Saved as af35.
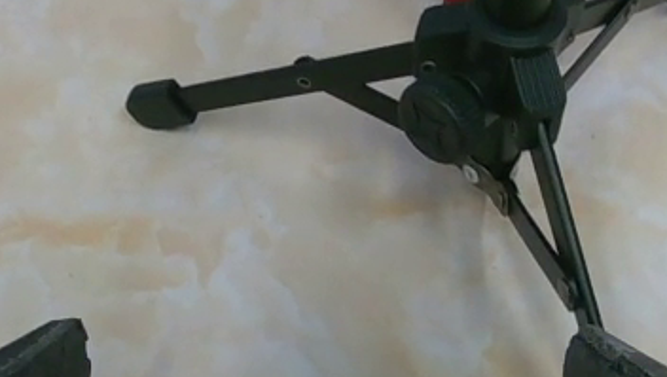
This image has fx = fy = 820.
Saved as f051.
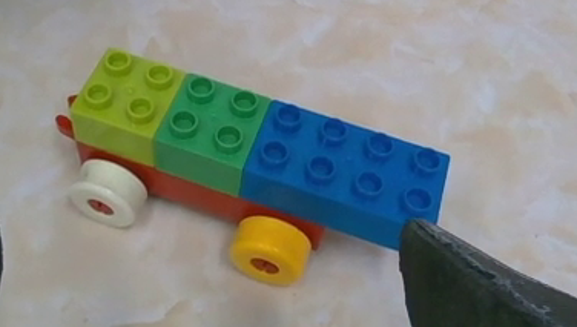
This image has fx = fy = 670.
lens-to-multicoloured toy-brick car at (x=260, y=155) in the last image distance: 219 mm.
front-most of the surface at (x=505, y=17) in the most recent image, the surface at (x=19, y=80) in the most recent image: The surface at (x=19, y=80) in the most recent image.
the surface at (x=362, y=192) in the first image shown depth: 250 mm.
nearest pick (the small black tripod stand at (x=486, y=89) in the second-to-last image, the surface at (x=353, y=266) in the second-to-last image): The small black tripod stand at (x=486, y=89) in the second-to-last image.
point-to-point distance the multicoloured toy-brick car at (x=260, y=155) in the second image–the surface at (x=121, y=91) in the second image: 55 mm.
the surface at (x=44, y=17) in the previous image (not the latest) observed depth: 301 mm.
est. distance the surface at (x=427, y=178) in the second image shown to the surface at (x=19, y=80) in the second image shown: 179 mm.
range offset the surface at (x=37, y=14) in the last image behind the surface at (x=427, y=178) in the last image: 79 mm.
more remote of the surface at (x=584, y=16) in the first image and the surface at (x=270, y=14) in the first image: The surface at (x=270, y=14) in the first image.
